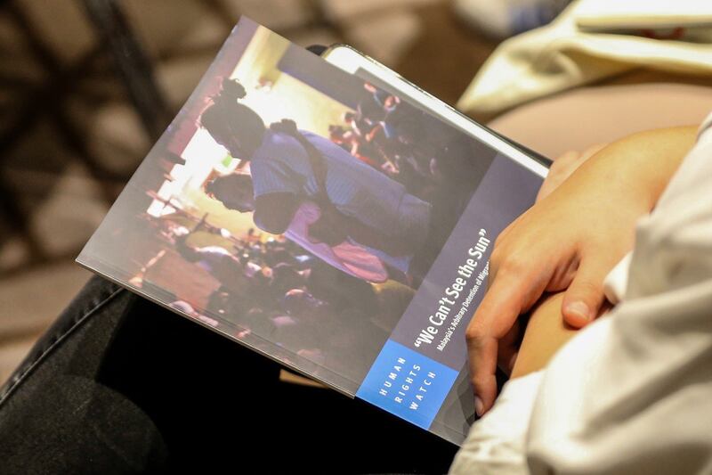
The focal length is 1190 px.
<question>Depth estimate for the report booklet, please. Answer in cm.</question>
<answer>78.5cm.</answer>
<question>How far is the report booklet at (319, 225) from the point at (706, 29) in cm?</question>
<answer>31.7cm.</answer>
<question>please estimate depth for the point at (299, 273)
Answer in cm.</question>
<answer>77.3cm.</answer>
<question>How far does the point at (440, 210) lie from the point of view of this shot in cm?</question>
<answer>81.1cm.</answer>
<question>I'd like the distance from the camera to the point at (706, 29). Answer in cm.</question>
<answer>85.5cm.</answer>
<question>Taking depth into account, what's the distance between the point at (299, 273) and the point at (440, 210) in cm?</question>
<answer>11.0cm.</answer>
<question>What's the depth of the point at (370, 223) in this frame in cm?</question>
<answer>79.5cm.</answer>
